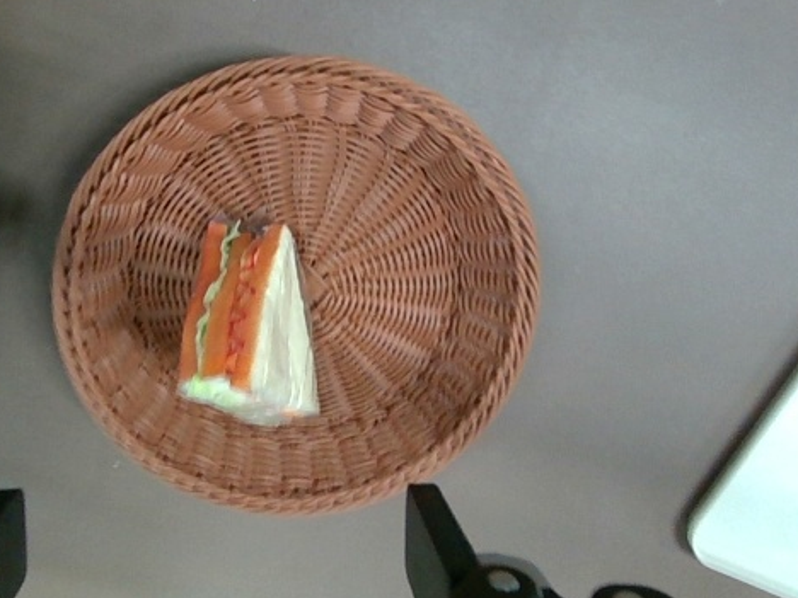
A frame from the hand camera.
The sandwich should sit in the middle of the final image. Adding canvas is not allowed, only trimming: which side, left or right? Return JSON. Answer: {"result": "right"}
Is the sandwich less or more of a hazard to an arm working on the left side of the view than to one on the right? Return JSON. Answer: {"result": "more"}
